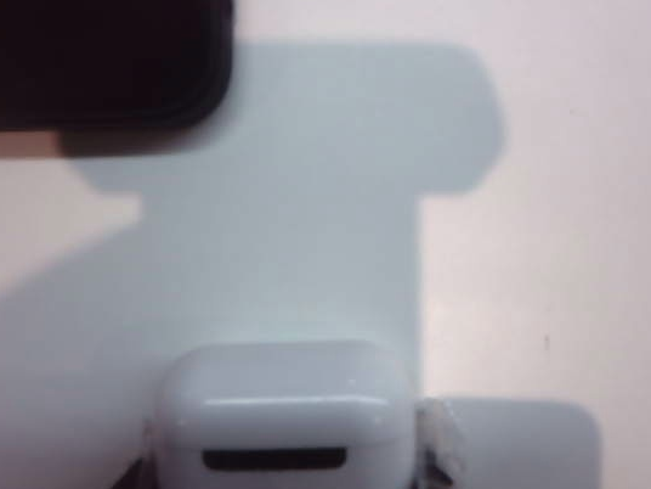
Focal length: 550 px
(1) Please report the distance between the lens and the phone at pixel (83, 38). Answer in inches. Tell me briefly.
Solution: The range from the camera to the phone at pixel (83, 38) is 3.8 inches.
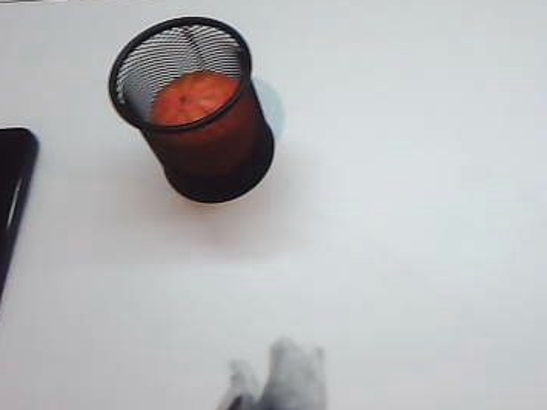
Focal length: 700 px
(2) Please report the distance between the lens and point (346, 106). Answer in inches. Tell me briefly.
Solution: The range from the camera to point (346, 106) is 20.5 inches.
